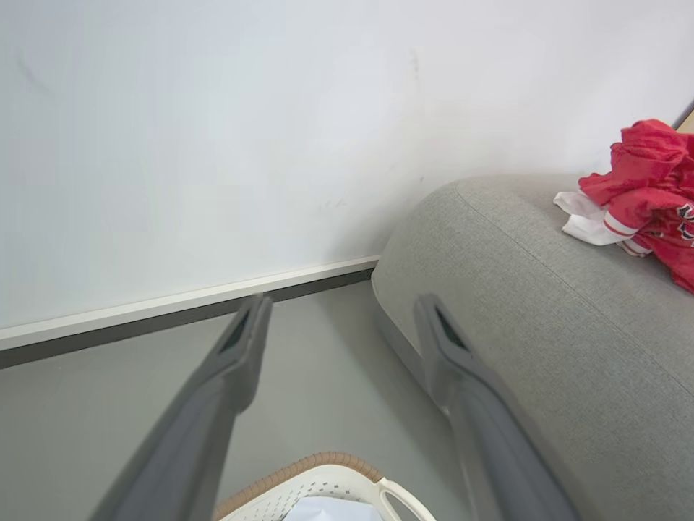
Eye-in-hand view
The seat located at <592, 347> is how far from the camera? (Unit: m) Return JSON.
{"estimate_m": 0.375}
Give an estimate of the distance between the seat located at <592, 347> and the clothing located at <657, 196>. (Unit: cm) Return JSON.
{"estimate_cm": 17.9}
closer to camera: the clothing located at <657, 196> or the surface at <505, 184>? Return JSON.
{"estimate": "clothing located at <657, 196>"}
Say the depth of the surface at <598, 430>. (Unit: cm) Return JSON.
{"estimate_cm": 36.4}
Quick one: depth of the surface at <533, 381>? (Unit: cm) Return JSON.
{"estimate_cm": 41.0}
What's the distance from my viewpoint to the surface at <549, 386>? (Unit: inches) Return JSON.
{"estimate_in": 15.7}
